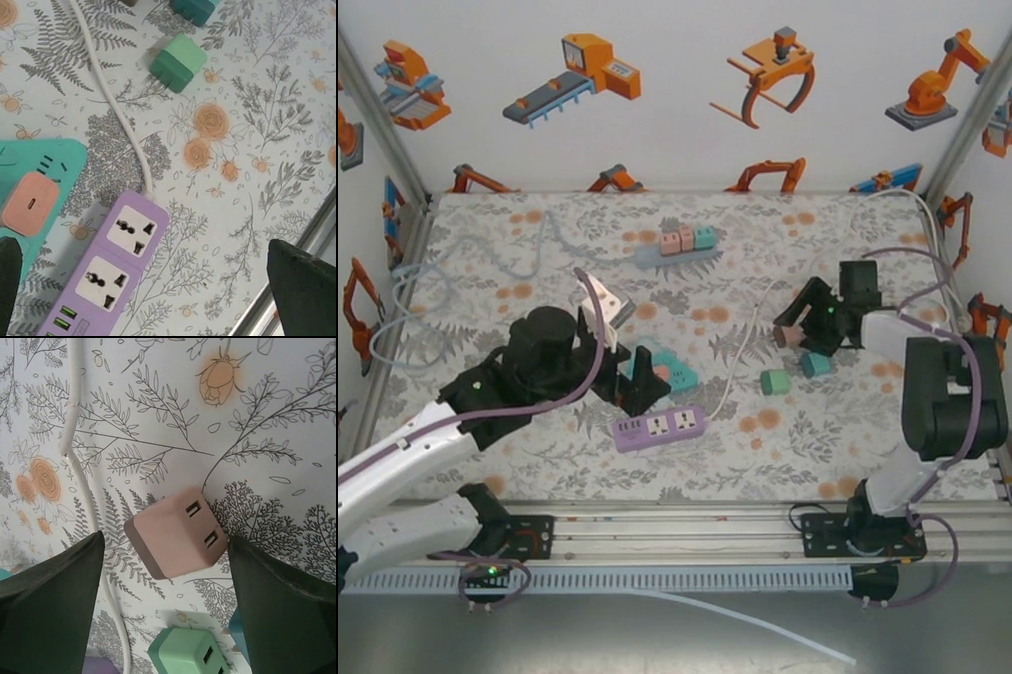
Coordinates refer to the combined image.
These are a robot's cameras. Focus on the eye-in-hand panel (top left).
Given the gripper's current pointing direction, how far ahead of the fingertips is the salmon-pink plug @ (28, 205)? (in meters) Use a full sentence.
The salmon-pink plug @ (28, 205) lies ahead of the gripper tips, along the gripper axis, by 0.086 meters.
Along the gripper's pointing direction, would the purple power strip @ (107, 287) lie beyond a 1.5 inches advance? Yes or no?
Yes.
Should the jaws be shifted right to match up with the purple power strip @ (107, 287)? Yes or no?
No.
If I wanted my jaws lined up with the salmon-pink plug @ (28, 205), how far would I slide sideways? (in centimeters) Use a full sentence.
The TCP must translate sideways to align with the salmon-pink plug @ (28, 205), by 7.7 centimeters to the left.
